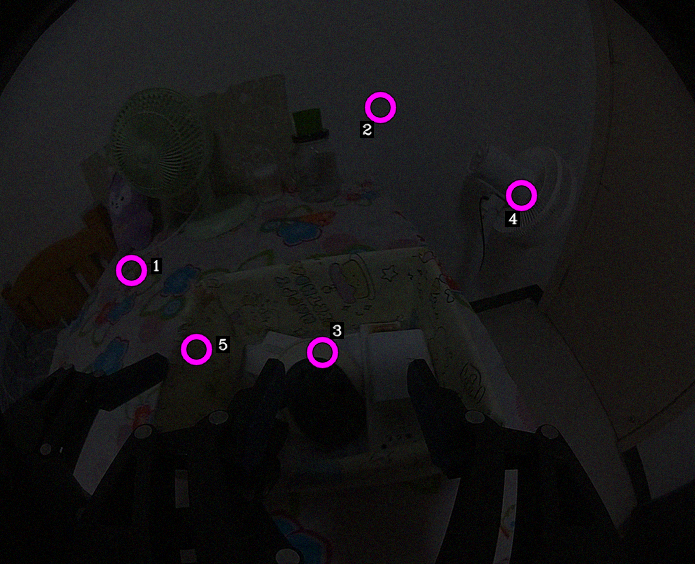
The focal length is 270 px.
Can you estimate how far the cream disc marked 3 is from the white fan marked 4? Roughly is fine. 0.60 m
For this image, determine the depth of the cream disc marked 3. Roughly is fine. 0.22 m
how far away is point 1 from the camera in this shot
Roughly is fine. 0.44 m
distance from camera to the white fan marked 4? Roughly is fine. 0.50 m
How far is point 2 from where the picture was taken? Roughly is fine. 0.50 m
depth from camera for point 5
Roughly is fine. 0.18 m
